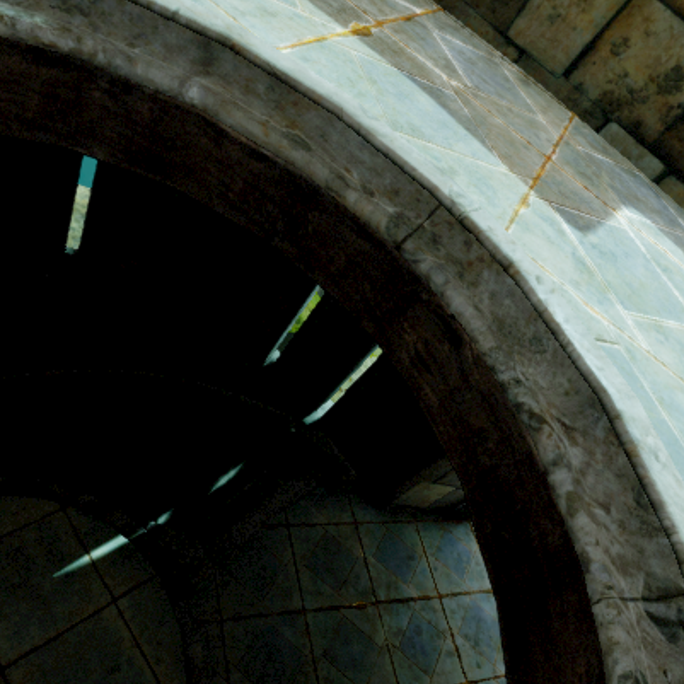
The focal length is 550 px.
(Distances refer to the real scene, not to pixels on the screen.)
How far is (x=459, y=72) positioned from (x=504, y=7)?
1096 millimetres

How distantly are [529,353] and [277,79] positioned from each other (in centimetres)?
140

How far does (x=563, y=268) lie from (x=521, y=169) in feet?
2.51

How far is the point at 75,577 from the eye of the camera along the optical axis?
457 centimetres

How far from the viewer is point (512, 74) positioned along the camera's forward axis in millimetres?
4164

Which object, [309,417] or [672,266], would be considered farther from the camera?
[309,417]

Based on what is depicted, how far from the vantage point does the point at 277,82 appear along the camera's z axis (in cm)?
218

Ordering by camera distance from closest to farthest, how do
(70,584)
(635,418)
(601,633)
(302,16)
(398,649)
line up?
(601,633), (635,418), (302,16), (70,584), (398,649)

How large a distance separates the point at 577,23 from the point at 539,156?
1.48m

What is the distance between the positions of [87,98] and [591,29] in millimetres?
3499

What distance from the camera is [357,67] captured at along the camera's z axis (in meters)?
2.74

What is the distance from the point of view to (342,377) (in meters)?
6.44

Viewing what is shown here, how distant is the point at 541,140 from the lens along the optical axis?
3500 millimetres

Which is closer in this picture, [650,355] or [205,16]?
[205,16]

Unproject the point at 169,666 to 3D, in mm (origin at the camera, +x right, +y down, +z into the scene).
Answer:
(-1562, 2933, 4537)

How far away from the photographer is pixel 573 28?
4155mm

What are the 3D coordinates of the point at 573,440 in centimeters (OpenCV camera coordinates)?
(75, 34, 189)

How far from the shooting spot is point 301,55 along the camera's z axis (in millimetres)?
2492

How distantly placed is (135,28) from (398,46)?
5.55 ft

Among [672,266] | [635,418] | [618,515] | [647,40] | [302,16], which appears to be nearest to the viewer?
[618,515]

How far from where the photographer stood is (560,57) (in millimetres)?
4260

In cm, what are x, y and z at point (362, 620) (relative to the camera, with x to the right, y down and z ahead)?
(20, 307, 583)

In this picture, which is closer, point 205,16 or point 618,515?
point 618,515
